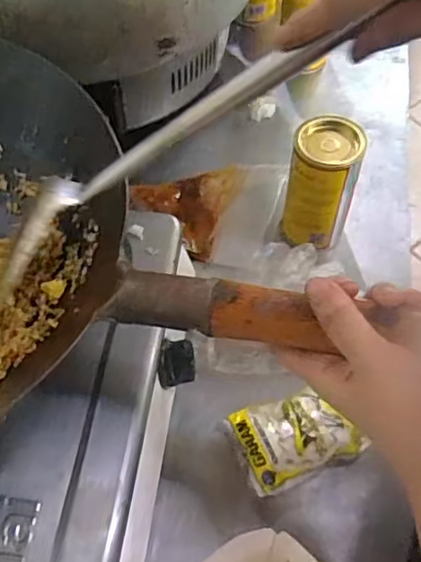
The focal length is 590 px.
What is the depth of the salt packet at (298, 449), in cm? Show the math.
Edges: (251, 486), (368, 440)
Actual size ≈ 11.7 cm
Apparent size = √((368 - 251)² + (486 - 440)²) = 126 px
Distance from the camera = focal length × actual size / apparent size = 590 × 11.7 / 126 = 54.8 cm
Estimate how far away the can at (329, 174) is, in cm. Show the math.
Edges: (338, 115), (315, 247)
Actual size ≈ 14.4 cm
Apparent size = √((338 - 315)² + (247 - 115)²) = 134 px
Distance from the camera = focal length × actual size / apparent size = 590 × 14.4 / 134 = 63.4 cm
